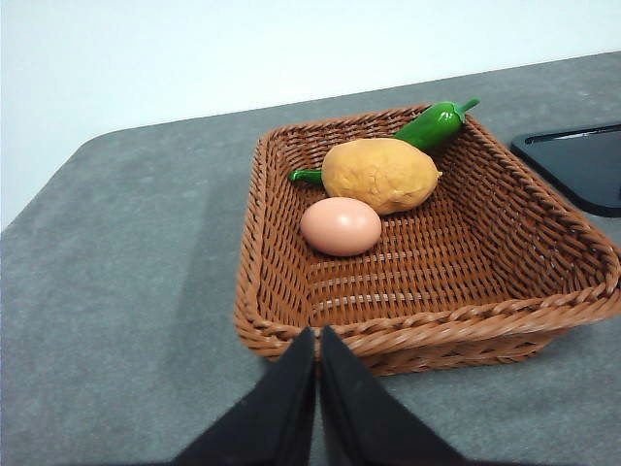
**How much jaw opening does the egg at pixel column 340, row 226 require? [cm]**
It's about 5.8 centimetres across.

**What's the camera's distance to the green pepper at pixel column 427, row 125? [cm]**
The depth is 38.3 centimetres.

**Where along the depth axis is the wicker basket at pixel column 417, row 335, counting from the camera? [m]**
Depth: 0.194 metres.

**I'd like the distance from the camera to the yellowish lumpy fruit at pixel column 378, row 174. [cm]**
33.4 centimetres or so.

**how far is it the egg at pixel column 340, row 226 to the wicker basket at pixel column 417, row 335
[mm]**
Straight line: 126 millimetres.

